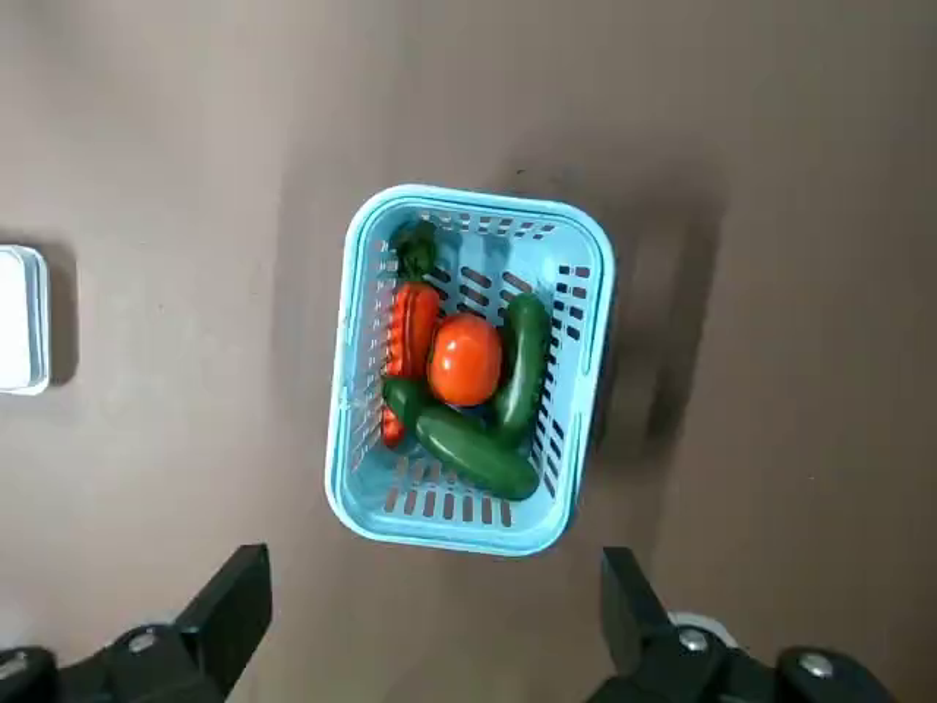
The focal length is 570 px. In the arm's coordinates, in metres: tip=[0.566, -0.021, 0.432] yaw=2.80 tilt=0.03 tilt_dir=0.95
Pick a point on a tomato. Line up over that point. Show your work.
Tomato: pixel (464, 361)
Going straight down, the gripper lands at: (465, 360)
Error right in the picture ≈ -0.001 m
Error up in the picture ≈ -0.001 m
Picture right, in the arm's axes = (cos(yaw), sin(yaw)) = (cos(2.80), sin(2.80)) = (-0.942, 0.335)
Picture up, in the arm's axes = (-sin(yaw), cos(yaw)) = (-0.335, -0.942)
Move = error right · picture right + error up · picture up = -0.001 · (-0.942, 0.335) + (-0.001) · (-0.335, -0.942) = (0.001, 0.001) m
Target = tip + move = (0.566, -0.021) + (0.001, 0.001) = (0.567, -0.020) m
Distance to move = √(0.001² + 0.001²) = 0.001 m
Lined up before the move (within 0.02 m)? 0.001 < 0.02, so yes
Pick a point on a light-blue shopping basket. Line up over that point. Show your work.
Light-blue shopping basket: pixel (580, 438)
Going straight down, the gripper lands at: (465, 360)
Error right in the picture ≈ 0.090 m
Error up in the picture ≈ -0.052 m
Picture right, in the arm's axes = (cos(yaw), sin(yaw)) = (cos(2.80), sin(2.80)) = (-0.942, 0.335)
Picture up, in the arm's axes = (-sin(yaw), cos(yaw)) = (-0.335, -0.942)
Move = error right · picture right + error up · picture up = 0.090 · (-0.942, 0.335) + (-0.052) · (-0.335, -0.942) = (-0.067, 0.079) m
Target = tip + move = (0.566, -0.021) + (-0.067, 0.079) = (0.499, 0.058) m
Distance to move = √((-0.067)² + 0.079²) = 0.104 m
Lined up before the move (within 0.02 m)? 0.104 ≥ 0.02, so no
